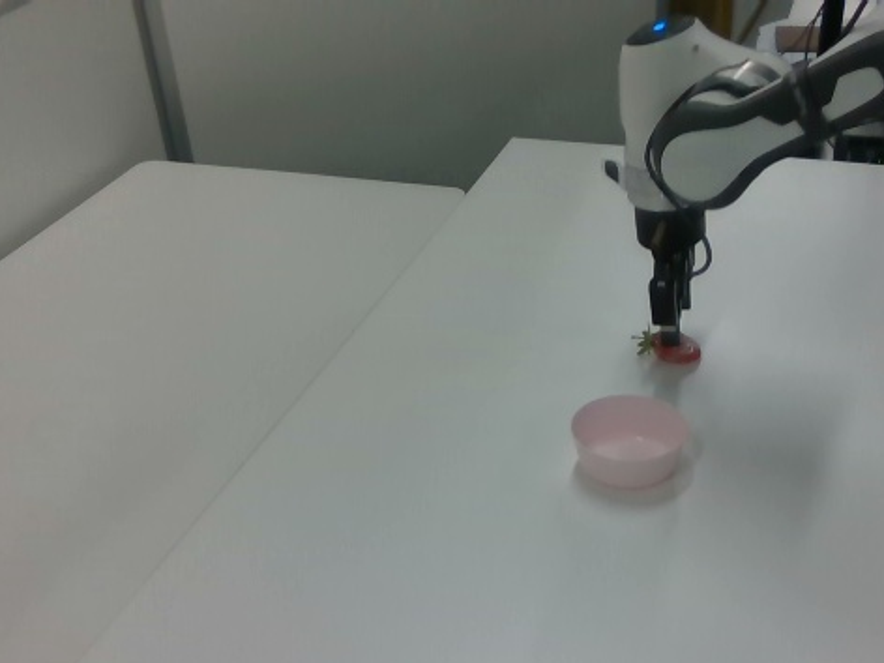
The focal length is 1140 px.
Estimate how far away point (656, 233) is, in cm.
121.9
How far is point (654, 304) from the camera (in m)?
1.243
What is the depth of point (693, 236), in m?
1.222
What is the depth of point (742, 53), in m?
1.089
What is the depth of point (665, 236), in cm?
121.7
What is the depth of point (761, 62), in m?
1.081
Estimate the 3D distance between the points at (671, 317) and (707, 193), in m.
0.222
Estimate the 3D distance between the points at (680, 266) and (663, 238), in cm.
5.1
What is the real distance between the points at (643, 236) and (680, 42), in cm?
21.9
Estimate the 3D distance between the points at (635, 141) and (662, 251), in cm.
12.9
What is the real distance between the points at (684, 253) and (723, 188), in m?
0.238
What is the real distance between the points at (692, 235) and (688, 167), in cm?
19.2
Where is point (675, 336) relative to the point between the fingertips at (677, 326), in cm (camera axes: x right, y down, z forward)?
-1.1, 1.5, -4.4
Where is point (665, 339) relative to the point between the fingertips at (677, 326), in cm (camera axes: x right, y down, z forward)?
-2.1, 1.9, -4.0
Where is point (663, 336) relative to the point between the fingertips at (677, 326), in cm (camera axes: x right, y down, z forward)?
-2.4, 1.5, -4.2
